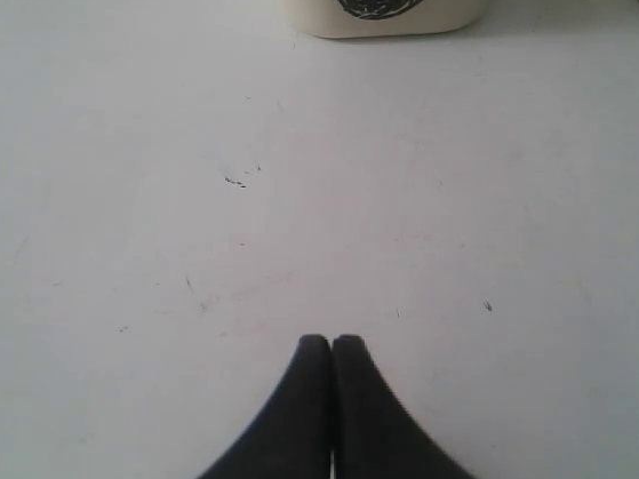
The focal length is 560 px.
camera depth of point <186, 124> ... 350 millimeters
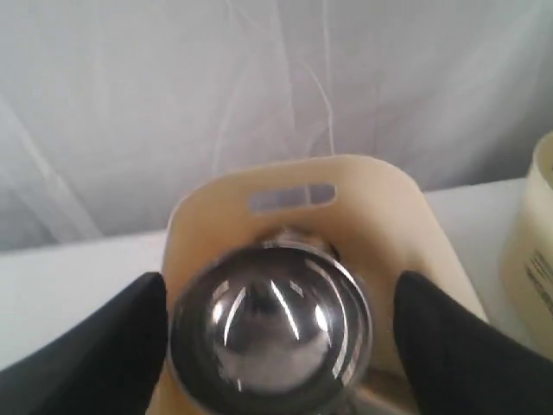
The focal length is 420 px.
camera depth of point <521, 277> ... 352 millimeters
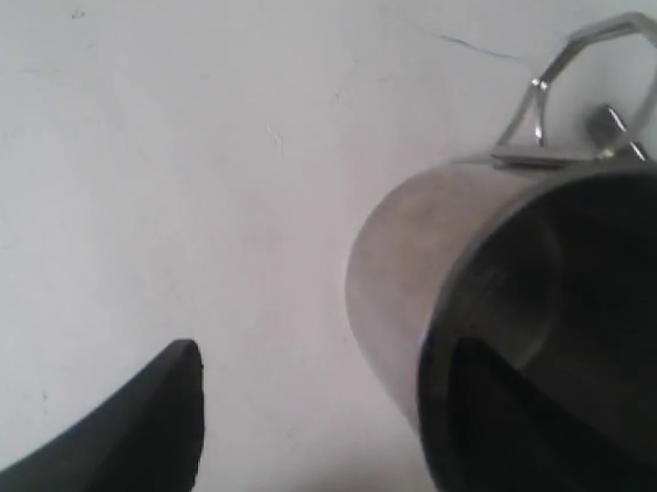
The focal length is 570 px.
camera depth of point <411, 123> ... 187 millimeters
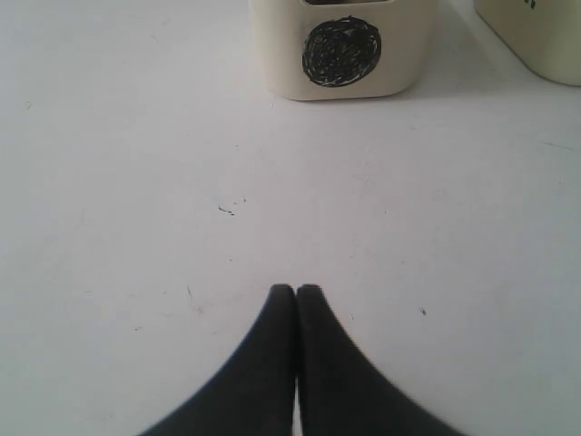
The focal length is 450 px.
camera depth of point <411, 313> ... 256 millimeters
